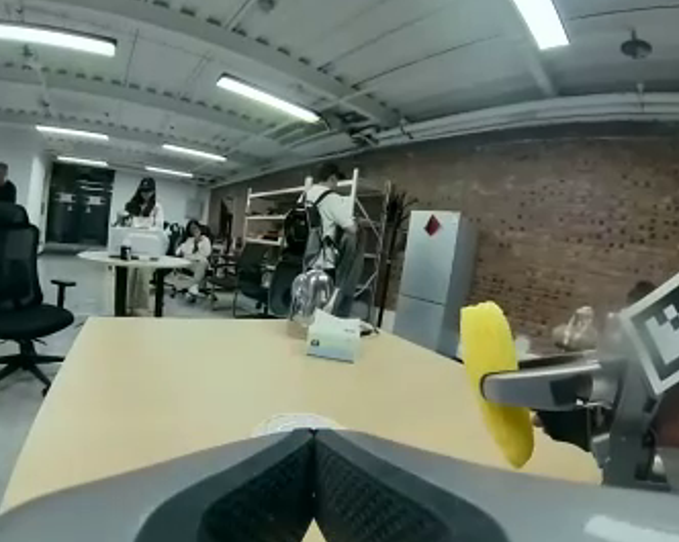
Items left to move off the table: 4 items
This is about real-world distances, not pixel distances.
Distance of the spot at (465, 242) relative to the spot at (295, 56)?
Roughly 2.45 m.
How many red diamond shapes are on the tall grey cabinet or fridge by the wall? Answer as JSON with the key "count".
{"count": 1}
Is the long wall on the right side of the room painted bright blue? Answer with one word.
No
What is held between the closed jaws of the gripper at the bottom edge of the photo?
Nothing visible
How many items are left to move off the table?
4 items
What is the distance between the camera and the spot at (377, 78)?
Roughly 3.00 m.
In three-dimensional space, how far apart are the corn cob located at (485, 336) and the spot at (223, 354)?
Roughly 0.61 m.
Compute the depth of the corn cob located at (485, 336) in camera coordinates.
Roughly 0.27 m.
